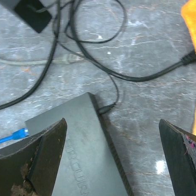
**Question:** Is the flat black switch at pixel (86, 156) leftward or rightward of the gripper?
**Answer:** left

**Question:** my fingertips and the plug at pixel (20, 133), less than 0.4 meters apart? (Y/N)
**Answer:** Y

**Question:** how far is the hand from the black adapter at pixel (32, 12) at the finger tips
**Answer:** 20.3 centimeters

